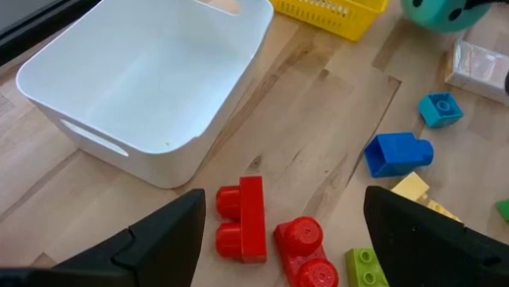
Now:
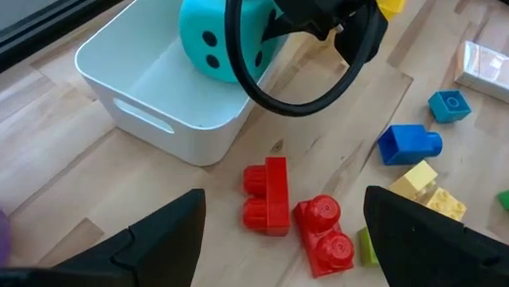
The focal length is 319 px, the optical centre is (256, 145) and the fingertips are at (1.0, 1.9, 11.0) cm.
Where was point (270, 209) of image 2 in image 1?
[245, 235]
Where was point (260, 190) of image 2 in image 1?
[234, 213]
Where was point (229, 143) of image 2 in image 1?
[201, 161]
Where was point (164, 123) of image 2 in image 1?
[116, 146]
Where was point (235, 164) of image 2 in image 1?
[209, 185]
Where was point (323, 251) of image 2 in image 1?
[305, 280]
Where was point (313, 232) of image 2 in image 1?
[294, 258]
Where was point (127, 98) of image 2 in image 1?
[75, 121]
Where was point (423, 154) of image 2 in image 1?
[413, 164]
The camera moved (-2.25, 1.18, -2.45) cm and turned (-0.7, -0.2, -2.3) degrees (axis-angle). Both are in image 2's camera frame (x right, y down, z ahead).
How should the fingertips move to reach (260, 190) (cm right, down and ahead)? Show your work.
Same point in image 1: (234, 213)
Lens distortion: small
With the camera's turn undone = (234, 213) rotated by (0.7, 0.2, 2.3) degrees = (233, 208)
Shift in x = 233 - 260 = -27 px
Pixels from centre = 233 - 256 = -23 px
Depth = (focal length * move right - pixels from centre * move ahead) / shift = (319 * (-2.25) - (-23) * (-2.45)) / (-27) = (-717.75 - 56.35) / (-27) = -774.1 / (-27) = 28.7 cm
Right of the camera = (x - centre x) * depth / focal length = (260 - 256) * 28.7 / 319 = 0.4 cm
Down from the camera = (y - centre y) * depth / focal length = (190 - 145) * 28.7 / 319 = 4.0 cm
From the fingertips = (right, down, depth) - fingertips = (0.4, 4.0, 28.7) - (1.0, 1.9, 11.0) = (-0.6, 2.1, 17.7) cm
Between the fingers? no
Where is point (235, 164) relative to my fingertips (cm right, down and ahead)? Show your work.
Same point in image 1: (209, 185)
Lens distortion: small
With the camera's turn undone = (209, 185) rotated by (0.7, 0.2, 2.3) degrees = (209, 179)
Shift in x = 209 - 235 = -26 px
Pixels from centre = 209 - 256 = -47 px
Depth = (focal length * move right - pixels from centre * move ahead) / shift = (319 * (-2.25) - (-47) * (-2.45)) / (-26) = (-717.75 - 115.15) / (-26) = -832.9 / (-26) = 32.0 cm
Right of the camera = (x - centre x) * depth / focal length = (235 - 256) * 32.0 / 319 = -2.1 cm
Down from the camera = (y - centre y) * depth / focal length = (164 - 145) * 32.0 / 319 = 1.9 cm
From the fingertips = (right, down, depth) - fingertips = (-2.1, 1.9, 32.0) - (1.0, 1.9, 11.0) = (-3.1, 0.0, 21.0) cm
Between the fingers? no
